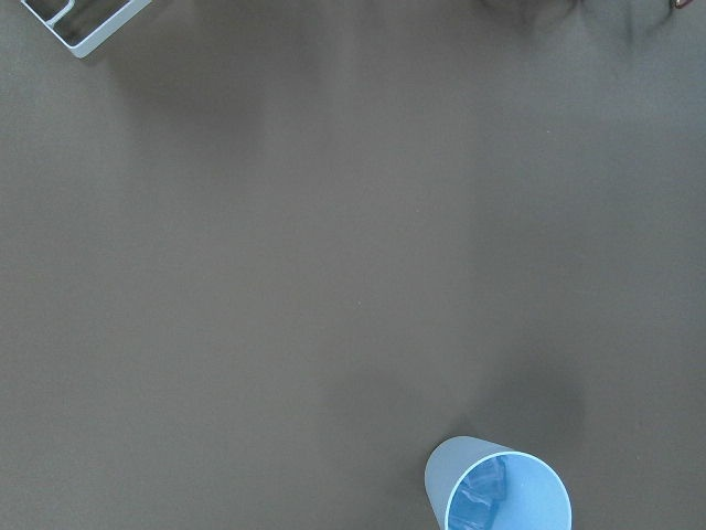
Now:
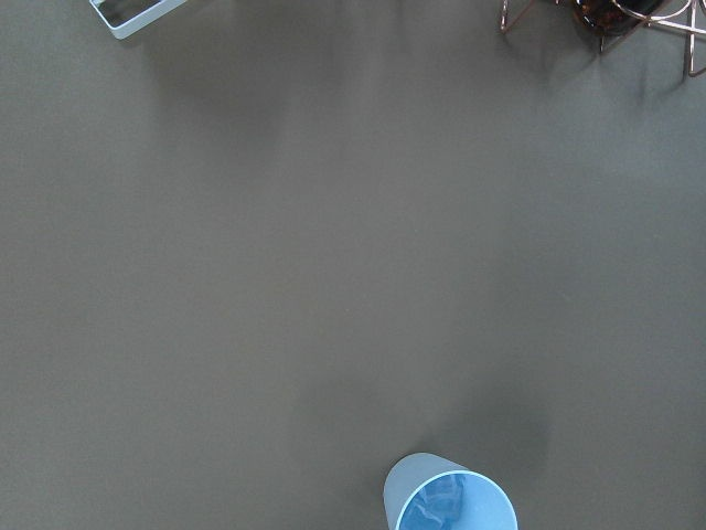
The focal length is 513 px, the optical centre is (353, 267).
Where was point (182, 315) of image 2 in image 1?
[191, 334]
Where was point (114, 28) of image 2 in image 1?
[72, 47]
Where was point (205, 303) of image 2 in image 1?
[213, 318]
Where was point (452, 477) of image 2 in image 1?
[494, 458]
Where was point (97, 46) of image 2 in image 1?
[59, 69]
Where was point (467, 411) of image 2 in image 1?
[497, 387]
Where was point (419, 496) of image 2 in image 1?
[463, 482]
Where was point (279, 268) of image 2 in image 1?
[283, 271]
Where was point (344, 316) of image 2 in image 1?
[357, 309]
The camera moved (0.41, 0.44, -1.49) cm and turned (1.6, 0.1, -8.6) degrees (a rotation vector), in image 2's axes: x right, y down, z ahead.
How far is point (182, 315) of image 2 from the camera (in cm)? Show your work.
In image 1: (191, 334)
Lens distortion: small
Without the rotation = (191, 334) rotated by (-1.6, -0.1, 8.6) degrees = (180, 323)
Parallax in y = 323 − 315 = 8 px, too small to triangulate
Depth ≈ 37.1 cm
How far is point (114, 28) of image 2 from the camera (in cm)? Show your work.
In image 1: (72, 47)
Lens distortion: small
Without the rotation = (72, 47) rotated by (-1.6, -0.1, 8.6) degrees = (109, 25)
Parallax in x = 109 − 114 = -5 px, too small to triangulate
Depth ≈ 37.9 cm
